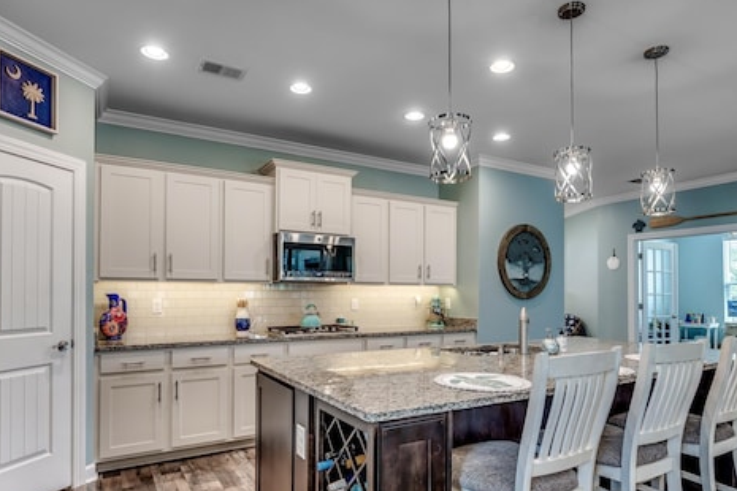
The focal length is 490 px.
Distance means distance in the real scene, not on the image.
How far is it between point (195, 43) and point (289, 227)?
5.87 feet

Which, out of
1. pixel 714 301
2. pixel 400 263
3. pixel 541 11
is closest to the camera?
pixel 541 11

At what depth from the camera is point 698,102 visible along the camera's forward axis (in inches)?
148

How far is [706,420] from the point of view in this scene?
2296 millimetres

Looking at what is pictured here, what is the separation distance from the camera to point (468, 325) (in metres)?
5.25

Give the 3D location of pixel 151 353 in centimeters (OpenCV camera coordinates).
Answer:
(-157, 79, 351)

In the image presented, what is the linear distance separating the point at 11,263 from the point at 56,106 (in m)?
1.02

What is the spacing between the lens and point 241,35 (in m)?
2.86

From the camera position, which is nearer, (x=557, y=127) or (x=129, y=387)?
(x=129, y=387)

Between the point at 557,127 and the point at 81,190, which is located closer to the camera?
the point at 81,190

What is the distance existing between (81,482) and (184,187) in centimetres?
221

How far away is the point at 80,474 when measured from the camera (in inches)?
121

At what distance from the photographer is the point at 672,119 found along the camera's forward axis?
4.14 meters

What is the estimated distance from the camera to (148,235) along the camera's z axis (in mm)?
3793

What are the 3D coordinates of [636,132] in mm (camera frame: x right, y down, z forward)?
(2415, -1016, 4486)

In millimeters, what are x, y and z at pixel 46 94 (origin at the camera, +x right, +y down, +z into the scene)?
(-1965, -920, 3015)

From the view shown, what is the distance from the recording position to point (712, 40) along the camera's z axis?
285cm

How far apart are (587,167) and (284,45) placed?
1924mm

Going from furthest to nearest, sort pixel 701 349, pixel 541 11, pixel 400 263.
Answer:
1. pixel 400 263
2. pixel 541 11
3. pixel 701 349

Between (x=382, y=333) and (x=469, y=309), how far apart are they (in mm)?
1184

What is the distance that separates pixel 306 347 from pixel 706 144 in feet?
14.1

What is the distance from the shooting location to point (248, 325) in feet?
14.1

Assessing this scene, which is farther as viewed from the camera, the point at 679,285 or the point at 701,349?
the point at 679,285
